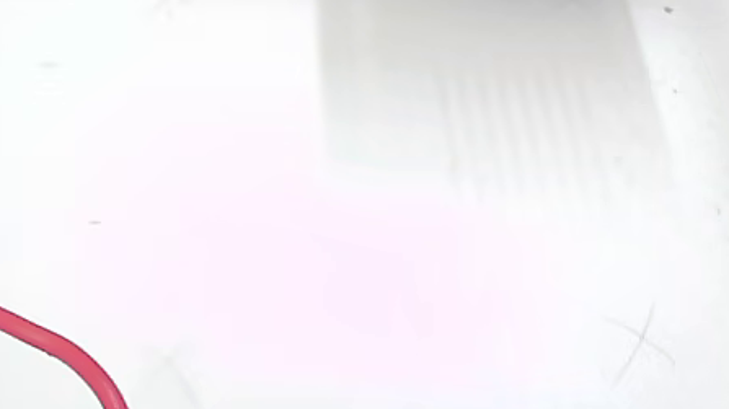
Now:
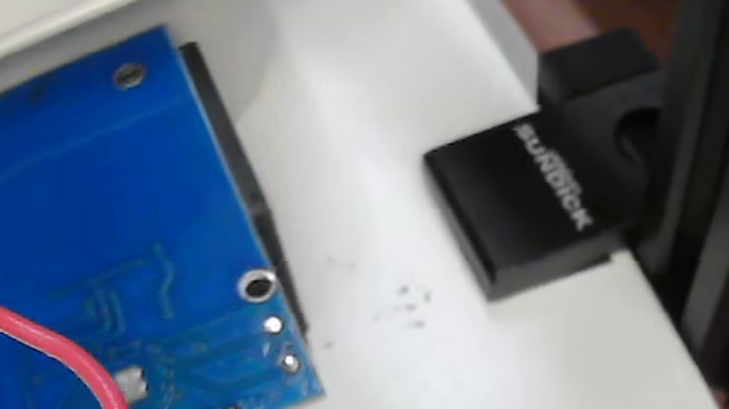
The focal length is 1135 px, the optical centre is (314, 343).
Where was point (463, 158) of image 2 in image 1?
out of view
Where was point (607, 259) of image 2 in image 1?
out of view
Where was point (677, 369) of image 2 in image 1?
out of view
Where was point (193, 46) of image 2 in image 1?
out of view
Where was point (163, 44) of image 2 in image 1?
out of view
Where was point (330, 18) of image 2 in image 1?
out of view
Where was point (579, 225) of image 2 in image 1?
out of view
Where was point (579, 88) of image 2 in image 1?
out of view
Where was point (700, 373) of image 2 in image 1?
out of view
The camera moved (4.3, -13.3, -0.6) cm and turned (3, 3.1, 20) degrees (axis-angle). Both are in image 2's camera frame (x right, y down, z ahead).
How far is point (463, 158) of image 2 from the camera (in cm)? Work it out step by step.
Same point in image 1: out of view, so can't triangulate
Depth by eye ≈ 32.9 cm
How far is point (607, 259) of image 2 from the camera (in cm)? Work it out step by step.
Same point in image 1: out of view, so can't triangulate
Depth by eye ≈ 32.5 cm
